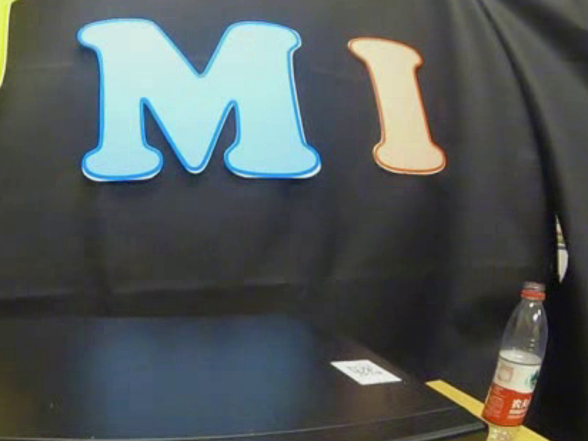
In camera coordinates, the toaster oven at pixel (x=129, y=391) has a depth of 0.190 m.
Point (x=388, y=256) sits 0.757 m from the camera.
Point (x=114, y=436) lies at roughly 0.144 m from the camera.
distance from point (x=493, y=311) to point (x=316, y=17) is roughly 0.671 m
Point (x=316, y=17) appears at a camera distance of 0.731 m.
